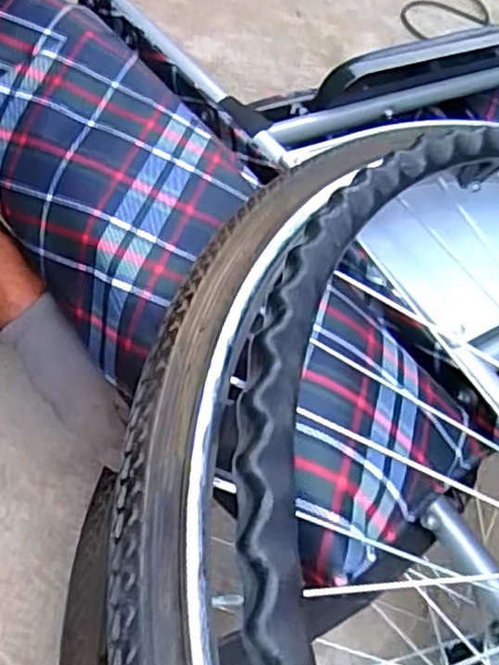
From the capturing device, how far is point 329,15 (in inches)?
37.03

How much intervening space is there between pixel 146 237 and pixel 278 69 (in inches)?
23.57

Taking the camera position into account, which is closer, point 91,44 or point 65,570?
point 91,44

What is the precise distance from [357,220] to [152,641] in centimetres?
20.0

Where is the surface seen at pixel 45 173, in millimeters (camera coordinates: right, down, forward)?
(-117, -91, 361)

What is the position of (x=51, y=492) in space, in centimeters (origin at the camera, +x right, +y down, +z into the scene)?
(-15.4, 12.2, 51.5)

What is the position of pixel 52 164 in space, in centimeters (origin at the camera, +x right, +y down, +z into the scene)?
(-11.3, -9.6, 36.1)

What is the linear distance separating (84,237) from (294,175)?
12.4 cm

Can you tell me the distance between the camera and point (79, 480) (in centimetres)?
52.5

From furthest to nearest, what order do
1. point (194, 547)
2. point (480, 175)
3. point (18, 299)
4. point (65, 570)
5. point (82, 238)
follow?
point (65, 570)
point (480, 175)
point (18, 299)
point (82, 238)
point (194, 547)

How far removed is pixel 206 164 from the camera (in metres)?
0.391

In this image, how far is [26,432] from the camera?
0.528 metres

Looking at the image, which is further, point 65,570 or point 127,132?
point 65,570

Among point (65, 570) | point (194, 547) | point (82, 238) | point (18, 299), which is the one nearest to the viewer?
point (194, 547)

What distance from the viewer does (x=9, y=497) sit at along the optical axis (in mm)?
504

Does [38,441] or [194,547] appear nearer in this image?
[194,547]

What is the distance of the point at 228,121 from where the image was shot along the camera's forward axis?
451 millimetres

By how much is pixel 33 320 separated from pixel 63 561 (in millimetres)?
201

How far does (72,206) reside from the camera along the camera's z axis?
1.160 ft

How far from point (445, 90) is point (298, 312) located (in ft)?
1.287

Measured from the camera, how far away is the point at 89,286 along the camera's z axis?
357mm

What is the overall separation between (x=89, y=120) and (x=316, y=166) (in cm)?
13.5

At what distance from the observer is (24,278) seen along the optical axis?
1.281 feet
